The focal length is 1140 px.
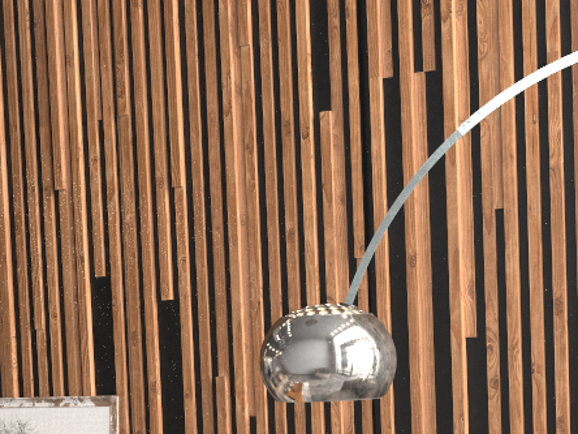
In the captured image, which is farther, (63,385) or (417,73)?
(63,385)

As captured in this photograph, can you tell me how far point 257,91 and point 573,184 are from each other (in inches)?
52.7

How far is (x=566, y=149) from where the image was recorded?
4.05 m

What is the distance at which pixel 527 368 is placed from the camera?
13.2 feet

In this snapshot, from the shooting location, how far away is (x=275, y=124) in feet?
15.1

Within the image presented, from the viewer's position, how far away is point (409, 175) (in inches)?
169

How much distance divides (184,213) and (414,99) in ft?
3.51

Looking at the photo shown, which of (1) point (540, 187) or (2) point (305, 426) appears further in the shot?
(2) point (305, 426)

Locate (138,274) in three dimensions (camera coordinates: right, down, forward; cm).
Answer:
(-63, 24, 486)

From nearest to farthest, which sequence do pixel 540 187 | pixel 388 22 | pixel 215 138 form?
pixel 540 187 → pixel 388 22 → pixel 215 138

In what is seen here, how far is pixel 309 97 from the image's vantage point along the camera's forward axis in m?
4.52

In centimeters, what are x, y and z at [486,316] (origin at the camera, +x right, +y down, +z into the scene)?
(72, 36, 411)

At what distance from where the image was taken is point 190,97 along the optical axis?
15.7ft

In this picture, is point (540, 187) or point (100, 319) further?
point (100, 319)

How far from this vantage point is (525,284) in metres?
4.07

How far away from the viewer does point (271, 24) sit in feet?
15.3

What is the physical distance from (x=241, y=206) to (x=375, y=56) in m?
0.79

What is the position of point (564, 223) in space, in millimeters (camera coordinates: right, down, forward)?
(967, 22, 4018)

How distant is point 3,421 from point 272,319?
143 centimetres

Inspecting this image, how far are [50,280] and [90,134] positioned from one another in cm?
65

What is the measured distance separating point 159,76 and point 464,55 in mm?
1305

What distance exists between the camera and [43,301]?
5.08m

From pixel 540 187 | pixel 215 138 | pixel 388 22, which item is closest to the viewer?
pixel 540 187
